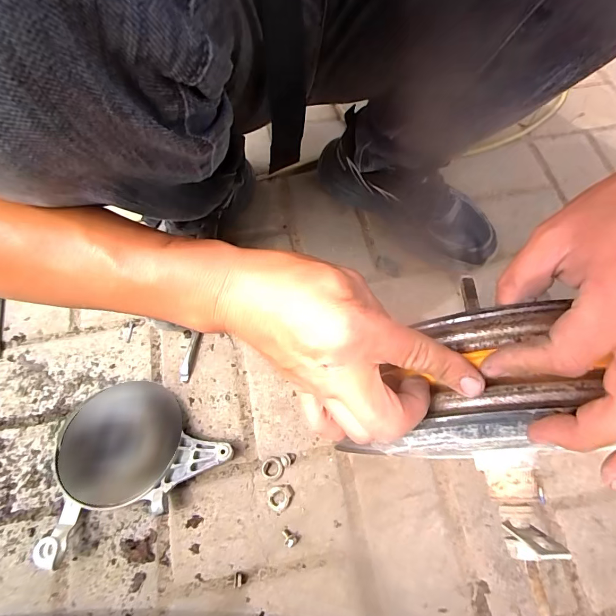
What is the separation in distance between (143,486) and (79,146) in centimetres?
35.5

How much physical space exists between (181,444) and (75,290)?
25.9cm

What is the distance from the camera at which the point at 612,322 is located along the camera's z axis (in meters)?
0.159

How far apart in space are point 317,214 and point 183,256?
0.369 metres

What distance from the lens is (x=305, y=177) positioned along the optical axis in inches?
22.20

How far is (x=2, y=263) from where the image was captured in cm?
20.3

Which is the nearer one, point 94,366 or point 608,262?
point 608,262

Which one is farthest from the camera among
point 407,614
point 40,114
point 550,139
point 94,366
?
point 550,139

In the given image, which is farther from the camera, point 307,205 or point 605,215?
point 307,205

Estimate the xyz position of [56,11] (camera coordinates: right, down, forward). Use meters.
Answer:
(-0.069, -0.081, 0.104)

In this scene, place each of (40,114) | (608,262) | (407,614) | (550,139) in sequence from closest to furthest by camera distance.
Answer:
(40,114)
(608,262)
(407,614)
(550,139)

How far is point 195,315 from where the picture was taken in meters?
0.220

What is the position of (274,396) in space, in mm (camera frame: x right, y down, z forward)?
(-40, 105, 447)

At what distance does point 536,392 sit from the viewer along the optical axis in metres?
0.197

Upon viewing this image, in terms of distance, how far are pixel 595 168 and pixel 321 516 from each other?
65.8cm

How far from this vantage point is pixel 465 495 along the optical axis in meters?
0.406

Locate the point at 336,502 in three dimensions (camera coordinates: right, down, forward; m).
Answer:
(0.030, 0.206, 0.402)

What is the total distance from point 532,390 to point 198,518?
0.355 meters

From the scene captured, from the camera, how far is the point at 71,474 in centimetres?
38.6

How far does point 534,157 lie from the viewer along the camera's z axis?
0.600 metres

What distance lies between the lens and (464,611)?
1.194 ft

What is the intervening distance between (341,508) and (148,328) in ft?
1.031

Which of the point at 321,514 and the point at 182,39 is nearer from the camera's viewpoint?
the point at 182,39
